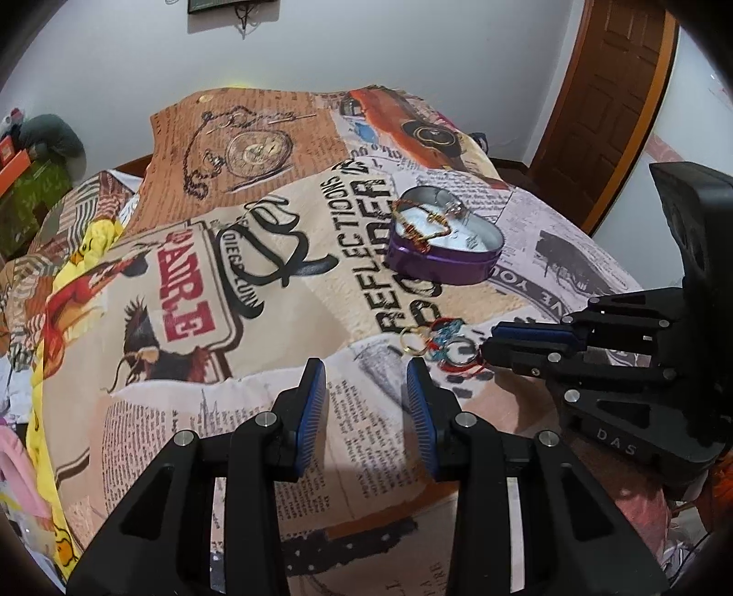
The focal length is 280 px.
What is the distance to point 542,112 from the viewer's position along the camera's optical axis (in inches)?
58.83

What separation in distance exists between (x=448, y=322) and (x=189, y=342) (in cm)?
18.0

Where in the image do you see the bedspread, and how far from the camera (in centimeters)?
(228, 412), 13.5 centimeters

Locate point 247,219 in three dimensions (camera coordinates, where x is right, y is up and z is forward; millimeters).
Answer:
(-117, 74, 250)

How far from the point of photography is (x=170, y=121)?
1.307ft

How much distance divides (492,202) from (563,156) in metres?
1.930

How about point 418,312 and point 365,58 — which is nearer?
point 418,312

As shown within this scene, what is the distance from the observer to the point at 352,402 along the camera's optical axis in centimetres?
14.1

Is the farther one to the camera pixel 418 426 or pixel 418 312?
pixel 418 312

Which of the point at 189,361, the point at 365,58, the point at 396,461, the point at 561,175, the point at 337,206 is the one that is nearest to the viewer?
the point at 396,461

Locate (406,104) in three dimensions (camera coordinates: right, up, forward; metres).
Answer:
(0.107, 0.520, 0.637)

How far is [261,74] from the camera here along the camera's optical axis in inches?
37.07

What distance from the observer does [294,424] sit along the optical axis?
0.079 meters

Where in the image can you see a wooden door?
(609,92)

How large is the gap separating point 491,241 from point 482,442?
0.638 ft

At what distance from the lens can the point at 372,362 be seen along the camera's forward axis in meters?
0.152

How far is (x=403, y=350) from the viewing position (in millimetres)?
162

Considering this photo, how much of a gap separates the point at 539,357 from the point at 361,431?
0.097m

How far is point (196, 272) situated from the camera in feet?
0.638
